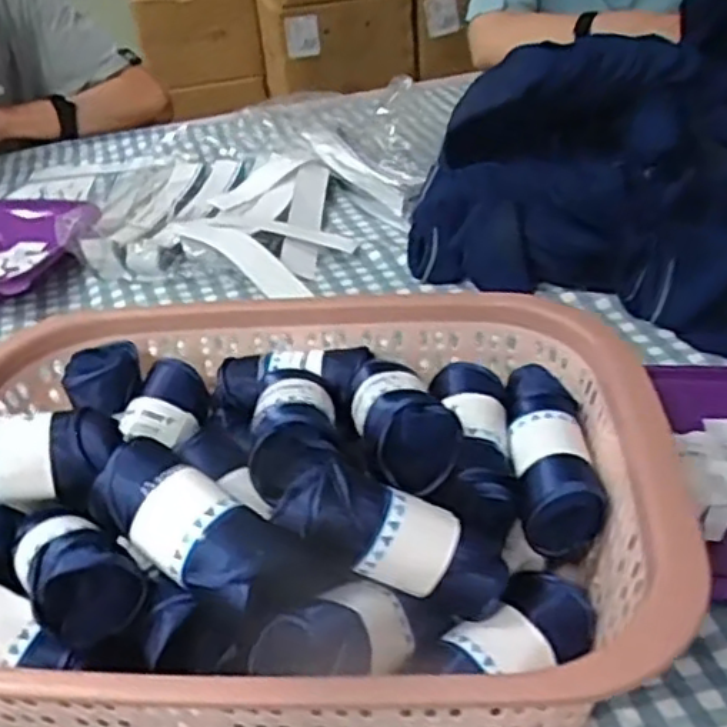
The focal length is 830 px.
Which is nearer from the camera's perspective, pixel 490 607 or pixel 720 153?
pixel 490 607

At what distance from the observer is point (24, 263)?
33.59 inches

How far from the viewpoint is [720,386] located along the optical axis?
0.531 m

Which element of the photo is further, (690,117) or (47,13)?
(47,13)

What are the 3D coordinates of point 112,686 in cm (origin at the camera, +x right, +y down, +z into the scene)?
(-9.1, 11.6, 30.2)

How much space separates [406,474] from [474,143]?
490 millimetres

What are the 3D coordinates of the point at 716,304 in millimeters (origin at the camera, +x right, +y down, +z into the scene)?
(269, -45, 641)

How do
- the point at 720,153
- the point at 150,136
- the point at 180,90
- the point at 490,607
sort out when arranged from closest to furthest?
the point at 490,607
the point at 720,153
the point at 150,136
the point at 180,90

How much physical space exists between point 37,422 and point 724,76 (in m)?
0.626

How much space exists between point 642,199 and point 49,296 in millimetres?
542

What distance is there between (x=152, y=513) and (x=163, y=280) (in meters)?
0.461

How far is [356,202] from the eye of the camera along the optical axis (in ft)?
2.891

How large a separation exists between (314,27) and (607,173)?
4.421 ft

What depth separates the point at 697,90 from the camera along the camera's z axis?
0.726m

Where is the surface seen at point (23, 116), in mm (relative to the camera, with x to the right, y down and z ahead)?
(-465, -338, 1127)

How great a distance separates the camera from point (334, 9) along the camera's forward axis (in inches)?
73.12

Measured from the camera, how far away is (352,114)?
1.120m

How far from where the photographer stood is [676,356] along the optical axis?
62.3 centimetres

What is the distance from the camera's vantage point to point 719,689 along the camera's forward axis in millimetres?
398

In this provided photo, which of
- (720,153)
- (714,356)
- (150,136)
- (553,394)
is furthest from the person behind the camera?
(150,136)

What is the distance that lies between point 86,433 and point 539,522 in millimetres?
225

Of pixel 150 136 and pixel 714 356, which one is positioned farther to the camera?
pixel 150 136

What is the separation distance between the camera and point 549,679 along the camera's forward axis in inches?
11.29
